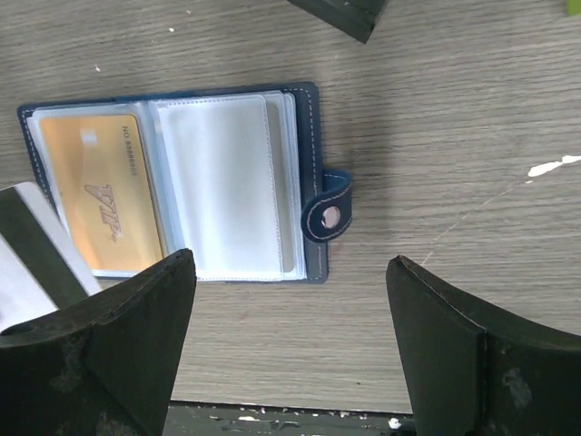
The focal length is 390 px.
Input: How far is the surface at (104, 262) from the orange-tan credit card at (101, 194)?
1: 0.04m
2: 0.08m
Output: 1: 0.04m
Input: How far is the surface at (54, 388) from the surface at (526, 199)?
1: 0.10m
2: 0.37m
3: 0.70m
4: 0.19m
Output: 4: 0.19m
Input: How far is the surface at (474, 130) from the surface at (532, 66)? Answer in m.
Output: 0.03m
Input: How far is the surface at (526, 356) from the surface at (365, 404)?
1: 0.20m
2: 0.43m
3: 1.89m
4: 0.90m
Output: 1: 0.20m
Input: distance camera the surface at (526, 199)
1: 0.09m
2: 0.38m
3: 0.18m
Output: 3: 0.18m
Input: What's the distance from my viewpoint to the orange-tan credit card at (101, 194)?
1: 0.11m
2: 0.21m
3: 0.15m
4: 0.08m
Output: 2: 0.21m
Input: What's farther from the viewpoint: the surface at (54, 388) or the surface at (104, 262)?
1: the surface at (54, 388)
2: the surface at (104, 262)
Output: 2: the surface at (104, 262)
